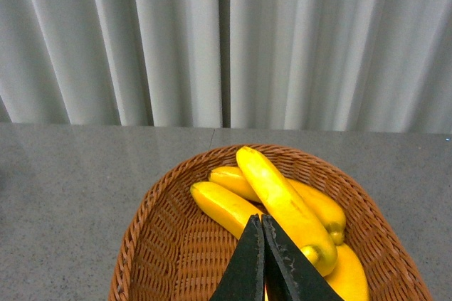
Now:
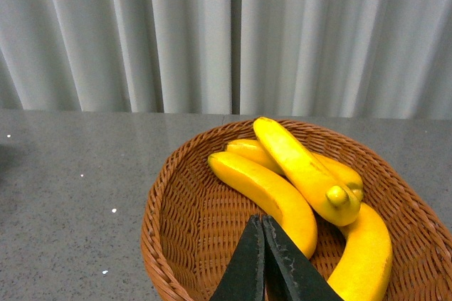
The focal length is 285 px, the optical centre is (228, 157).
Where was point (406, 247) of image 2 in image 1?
[385, 298]
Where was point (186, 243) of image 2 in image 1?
[162, 287]
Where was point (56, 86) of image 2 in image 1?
[44, 98]
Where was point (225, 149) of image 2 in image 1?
[208, 178]
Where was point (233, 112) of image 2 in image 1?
[224, 125]
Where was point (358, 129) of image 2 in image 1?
[350, 144]
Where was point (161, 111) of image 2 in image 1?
[151, 124]
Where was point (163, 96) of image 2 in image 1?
[152, 109]
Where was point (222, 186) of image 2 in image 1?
[204, 217]
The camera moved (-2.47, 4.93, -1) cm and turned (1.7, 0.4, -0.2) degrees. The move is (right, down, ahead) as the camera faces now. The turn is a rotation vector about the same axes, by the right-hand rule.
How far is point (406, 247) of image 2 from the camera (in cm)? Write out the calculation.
Match in image 1: (385, 298)
Lens distortion: small
With the camera's turn undone = (385, 298) rotated by (-1.7, -0.4, 0.2) degrees = (384, 309)
Parallax in y = 309 - 247 = 62 px
Pixels from centre = 309 - 157 = 152 px
Depth = (focal length * move down - pixels from centre * move ahead) / parallax = (285 * 4.93 - 152 * (-1)) / 62 = (1405.05 - (-152)) / 62 = 1557.05 / 62 = 25.1 cm
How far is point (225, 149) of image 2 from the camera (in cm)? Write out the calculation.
Match in image 1: (208, 178)
Lens distortion: small
With the camera's turn undone = (208, 178) rotated by (-1.7, -0.4, 0.2) degrees = (206, 186)
Parallax in y = 186 - 149 = 37 px
Pixels from centre = 186 - 157 = 29 px
Depth = (focal length * move down - pixels from centre * move ahead) / parallax = (285 * 4.93 - 29 * (-1)) / 37 = (1405.05 - (-29)) / 37 = 1434.05 / 37 = 38.8 cm
